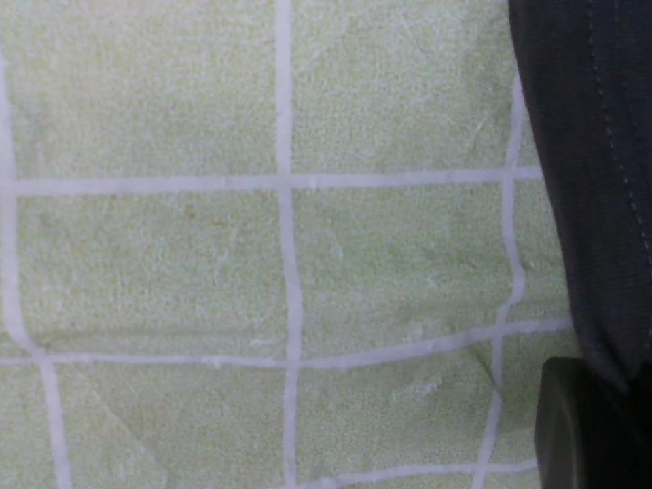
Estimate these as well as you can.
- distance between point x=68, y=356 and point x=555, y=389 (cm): 9
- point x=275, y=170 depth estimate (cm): 12
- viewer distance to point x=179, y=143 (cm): 11
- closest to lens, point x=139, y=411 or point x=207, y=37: point x=207, y=37
